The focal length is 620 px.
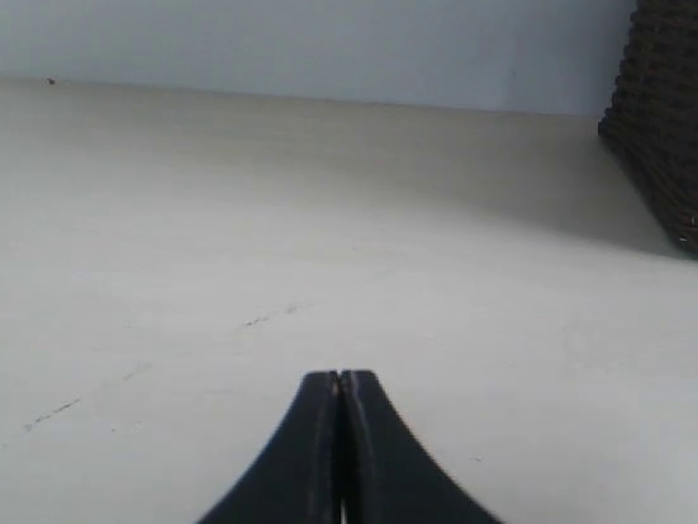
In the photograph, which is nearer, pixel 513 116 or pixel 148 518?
pixel 148 518

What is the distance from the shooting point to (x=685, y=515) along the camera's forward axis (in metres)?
0.30

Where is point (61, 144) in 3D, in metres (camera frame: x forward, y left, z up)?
(0.532, 0.247, 0.101)

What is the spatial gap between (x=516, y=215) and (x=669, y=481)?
243 millimetres

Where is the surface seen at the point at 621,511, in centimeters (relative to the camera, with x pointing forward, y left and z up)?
(30.1, -12.7, -11.7)

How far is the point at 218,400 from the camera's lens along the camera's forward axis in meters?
0.33

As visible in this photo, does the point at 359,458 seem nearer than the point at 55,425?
Yes

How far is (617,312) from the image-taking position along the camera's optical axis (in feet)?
1.38

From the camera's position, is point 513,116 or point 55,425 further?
point 513,116

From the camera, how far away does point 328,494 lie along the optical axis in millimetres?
78

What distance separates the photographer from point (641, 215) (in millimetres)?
529

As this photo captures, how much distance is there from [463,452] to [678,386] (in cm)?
14.6

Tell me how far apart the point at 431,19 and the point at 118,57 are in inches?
12.50

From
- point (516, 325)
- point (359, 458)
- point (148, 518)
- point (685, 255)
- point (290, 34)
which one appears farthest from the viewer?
point (290, 34)

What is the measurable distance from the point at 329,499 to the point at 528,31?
63.7 cm

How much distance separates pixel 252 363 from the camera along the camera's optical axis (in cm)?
35.2

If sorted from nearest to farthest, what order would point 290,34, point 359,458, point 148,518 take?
point 359,458 < point 148,518 < point 290,34

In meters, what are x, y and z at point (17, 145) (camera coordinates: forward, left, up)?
(0.523, 0.281, 0.099)

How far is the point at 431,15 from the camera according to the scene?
0.62 m

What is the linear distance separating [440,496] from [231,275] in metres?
0.35

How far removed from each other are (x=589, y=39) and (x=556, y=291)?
333 millimetres

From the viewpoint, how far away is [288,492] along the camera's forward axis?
77 millimetres

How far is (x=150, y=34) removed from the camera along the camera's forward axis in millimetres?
616
